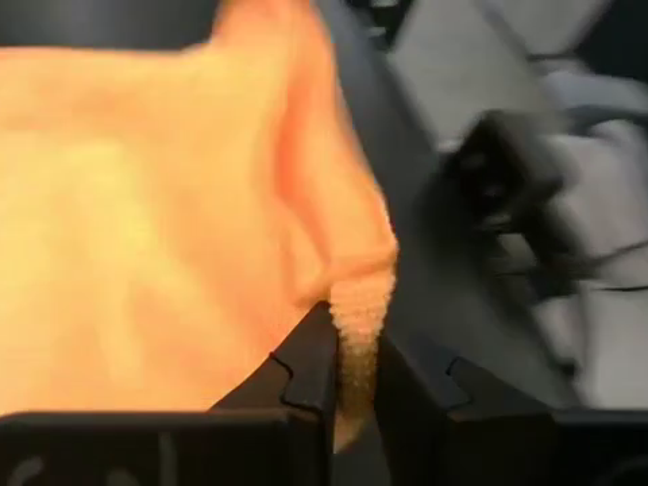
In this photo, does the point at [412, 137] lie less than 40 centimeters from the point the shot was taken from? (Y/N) Y
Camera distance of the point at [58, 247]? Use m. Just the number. 0.158
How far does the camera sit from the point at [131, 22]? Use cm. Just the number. 25.1
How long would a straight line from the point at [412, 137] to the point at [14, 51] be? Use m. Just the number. 0.203
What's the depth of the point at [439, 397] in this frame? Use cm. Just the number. 6.2
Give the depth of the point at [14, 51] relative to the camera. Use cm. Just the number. 18.8
